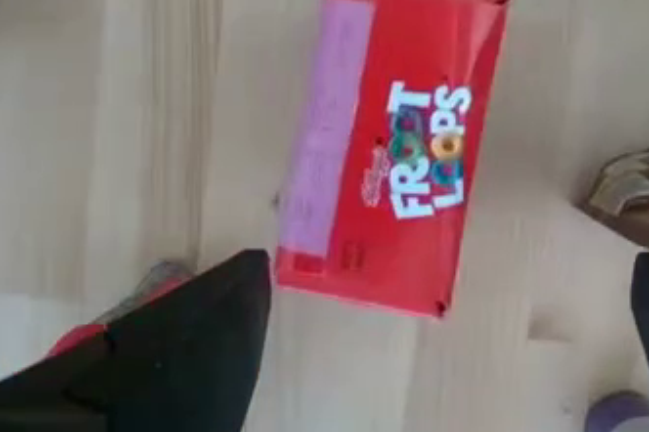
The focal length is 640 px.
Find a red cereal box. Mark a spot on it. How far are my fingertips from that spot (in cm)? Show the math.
Where the fingertips would meet: at (460, 280), depth: about 10.9 cm
Red cereal box: at (386, 155), depth: about 13.2 cm
Forward = object depth - fingertip depth = 13.2 - 10.9 = 2.3 cm
Right of the fingertips: about -1.3 cm
Down from the fingertips: about -2.2 cm
Straight-line distance = sqrt(forward^2 + right^2 + down^2) = sqrt(2.3^2 + (-1.3)^2 + (-2.2)^2) = 3.4 cm
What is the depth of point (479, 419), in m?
0.274
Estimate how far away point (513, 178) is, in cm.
26.1
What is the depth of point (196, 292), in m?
0.086
